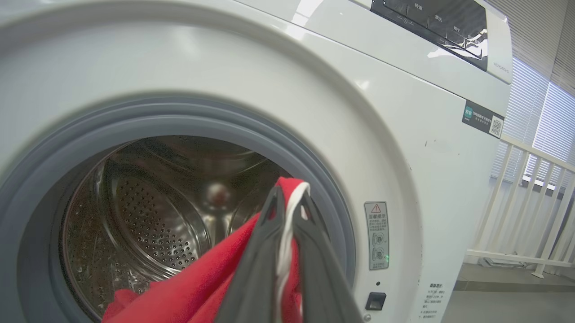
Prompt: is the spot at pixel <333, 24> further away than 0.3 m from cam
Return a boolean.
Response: False

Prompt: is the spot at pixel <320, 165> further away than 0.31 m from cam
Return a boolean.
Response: False

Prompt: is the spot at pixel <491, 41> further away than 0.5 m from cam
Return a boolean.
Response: False

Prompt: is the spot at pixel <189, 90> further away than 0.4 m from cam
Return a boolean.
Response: False

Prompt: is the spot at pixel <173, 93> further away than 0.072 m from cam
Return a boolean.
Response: True

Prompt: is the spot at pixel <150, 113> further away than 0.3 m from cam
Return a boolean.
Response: False

